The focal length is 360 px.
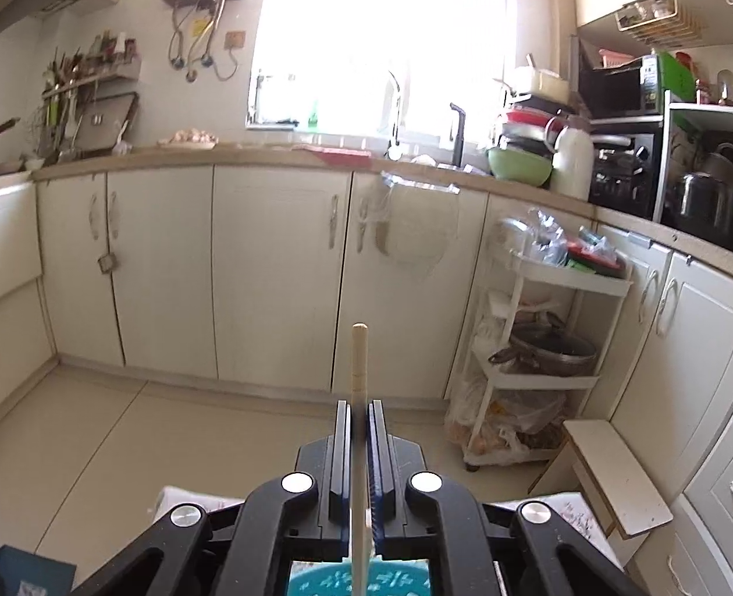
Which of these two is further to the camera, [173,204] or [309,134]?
[309,134]

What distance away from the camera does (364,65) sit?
1.265 meters

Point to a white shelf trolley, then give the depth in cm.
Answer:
[541, 362], 81.5 cm

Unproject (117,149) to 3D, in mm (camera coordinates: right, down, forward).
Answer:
(-960, -601, 1065)

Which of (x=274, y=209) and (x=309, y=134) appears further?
(x=309, y=134)

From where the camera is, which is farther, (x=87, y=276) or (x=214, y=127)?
(x=214, y=127)

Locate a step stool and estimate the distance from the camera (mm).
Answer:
[612, 478], 579 mm

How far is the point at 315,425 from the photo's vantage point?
3.482ft

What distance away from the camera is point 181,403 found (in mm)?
1043

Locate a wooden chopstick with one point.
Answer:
(358, 362)

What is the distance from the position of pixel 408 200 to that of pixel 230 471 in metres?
0.820

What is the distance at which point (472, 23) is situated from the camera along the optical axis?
47.52 inches

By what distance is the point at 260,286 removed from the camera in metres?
0.977

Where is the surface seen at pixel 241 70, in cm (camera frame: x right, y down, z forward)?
(-50.5, -95.9, 121.2)

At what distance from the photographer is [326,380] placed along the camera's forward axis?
1.102 m

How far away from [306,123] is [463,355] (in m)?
1.086

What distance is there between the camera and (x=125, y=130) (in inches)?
45.10

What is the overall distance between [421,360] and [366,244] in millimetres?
399

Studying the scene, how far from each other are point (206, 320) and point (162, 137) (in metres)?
0.907

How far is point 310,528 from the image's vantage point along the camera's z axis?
2.50 inches
